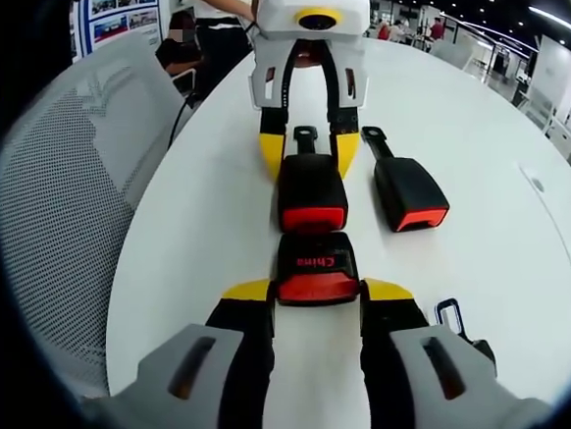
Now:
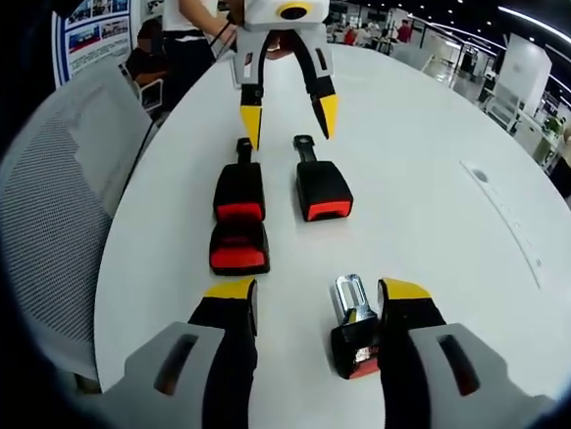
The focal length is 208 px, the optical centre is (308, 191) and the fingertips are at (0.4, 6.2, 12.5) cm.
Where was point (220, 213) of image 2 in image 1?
[288, 218]
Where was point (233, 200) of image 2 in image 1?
[306, 203]
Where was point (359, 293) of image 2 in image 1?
[456, 320]
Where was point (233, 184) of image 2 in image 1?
[303, 181]
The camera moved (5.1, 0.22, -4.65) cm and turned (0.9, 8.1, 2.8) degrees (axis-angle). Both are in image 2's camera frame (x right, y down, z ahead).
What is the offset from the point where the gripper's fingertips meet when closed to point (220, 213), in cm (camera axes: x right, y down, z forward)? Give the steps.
Same point in image 1: (288, 218)
Lens distortion: too large to triangulate
Depth by eye ≈ 18.6 cm
Right of the camera ≈ -8.5 cm
Down from the camera ≈ 2.1 cm
From the fingertips = (right, down, depth) − fingertips = (-8.5, 2.1, 18.6) − (0.4, 6.2, 12.5) = (-8.9, -4.1, 6.1) cm
Would closing now pinch that exact spot? no
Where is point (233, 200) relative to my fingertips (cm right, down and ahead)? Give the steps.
Same point in image 1: (306, 203)
Lens distortion: too large to triangulate
Depth by eye ≈ 18.7 cm
Right of the camera ≈ -7.1 cm
Down from the camera ≈ 0.9 cm
From the fingertips = (right, down, depth) − fingertips = (-7.1, 0.9, 18.7) − (0.4, 6.2, 12.5) = (-7.5, -5.3, 6.2) cm
Would closing now pinch that exact spot? no
